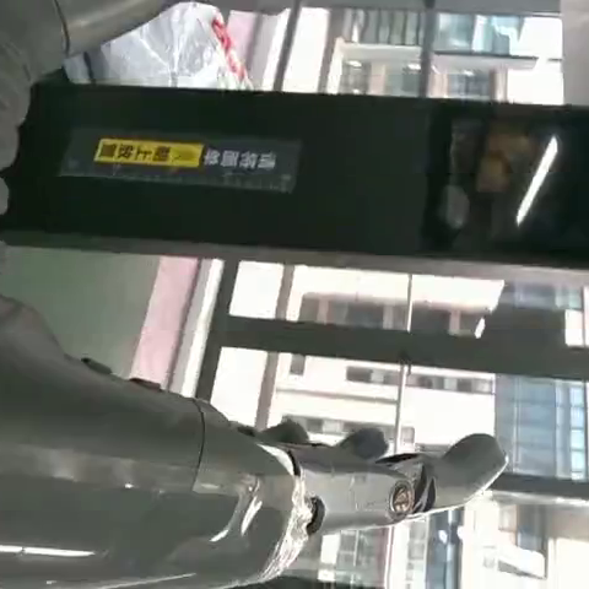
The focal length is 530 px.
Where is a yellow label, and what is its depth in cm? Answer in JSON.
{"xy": [146, 153], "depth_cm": 44.2}
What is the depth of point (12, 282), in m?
0.534
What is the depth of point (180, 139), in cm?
44.4
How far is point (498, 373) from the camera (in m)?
2.782
